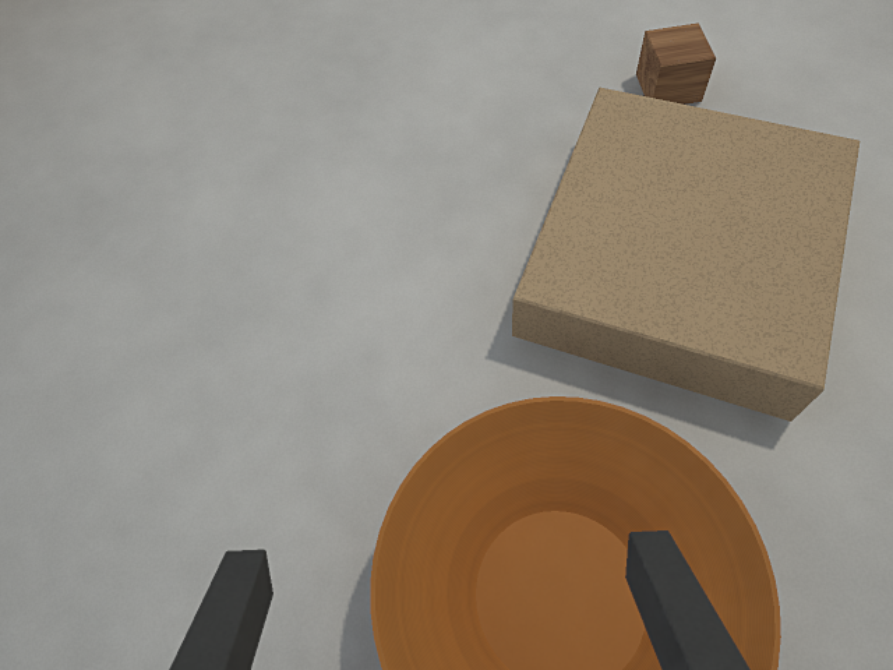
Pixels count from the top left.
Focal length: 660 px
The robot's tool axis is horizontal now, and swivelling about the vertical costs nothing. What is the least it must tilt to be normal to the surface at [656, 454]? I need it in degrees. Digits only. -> 42
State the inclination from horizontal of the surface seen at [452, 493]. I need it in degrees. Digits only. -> 48
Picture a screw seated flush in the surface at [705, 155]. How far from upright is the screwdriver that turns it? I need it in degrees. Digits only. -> 0
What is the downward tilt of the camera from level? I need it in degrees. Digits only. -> 61
